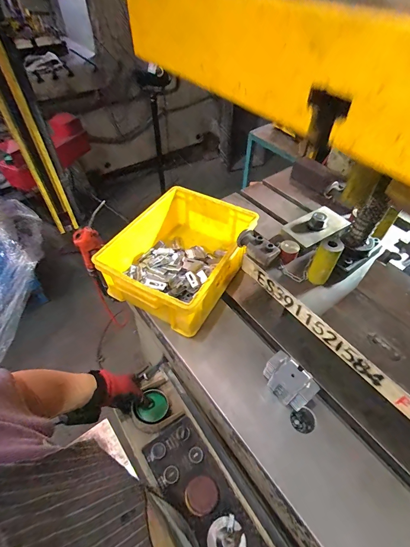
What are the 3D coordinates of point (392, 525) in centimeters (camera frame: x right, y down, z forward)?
(28.7, 38.6, 44.4)

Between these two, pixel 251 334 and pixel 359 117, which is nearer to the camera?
pixel 359 117

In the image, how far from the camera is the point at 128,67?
63.67 inches

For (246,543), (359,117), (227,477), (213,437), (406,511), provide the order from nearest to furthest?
1. (359,117)
2. (406,511)
3. (246,543)
4. (227,477)
5. (213,437)

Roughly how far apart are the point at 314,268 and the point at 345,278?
0.087 m

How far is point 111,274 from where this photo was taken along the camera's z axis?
2.038 ft

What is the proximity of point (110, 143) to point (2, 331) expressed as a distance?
5.841 feet

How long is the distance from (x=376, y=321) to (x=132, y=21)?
0.632m

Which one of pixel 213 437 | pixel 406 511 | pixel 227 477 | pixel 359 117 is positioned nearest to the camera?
pixel 359 117

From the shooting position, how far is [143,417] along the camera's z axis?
0.621 meters

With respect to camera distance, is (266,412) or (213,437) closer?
(266,412)

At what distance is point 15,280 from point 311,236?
57.38 inches

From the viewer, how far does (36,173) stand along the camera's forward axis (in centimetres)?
62.4

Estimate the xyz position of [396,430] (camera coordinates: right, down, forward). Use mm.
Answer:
(351, 287, 530)

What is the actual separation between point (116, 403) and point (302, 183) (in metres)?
0.937

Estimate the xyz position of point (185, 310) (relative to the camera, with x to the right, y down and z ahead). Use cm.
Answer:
(-3.8, 7.2, 55.7)

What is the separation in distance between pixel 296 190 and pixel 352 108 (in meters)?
0.896

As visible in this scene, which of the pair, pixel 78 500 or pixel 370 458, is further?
pixel 370 458

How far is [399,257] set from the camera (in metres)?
0.503

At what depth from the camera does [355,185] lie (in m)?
0.420

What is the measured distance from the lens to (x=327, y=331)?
52.9 centimetres

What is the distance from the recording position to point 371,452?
0.499m

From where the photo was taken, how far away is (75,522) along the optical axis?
0.740 feet
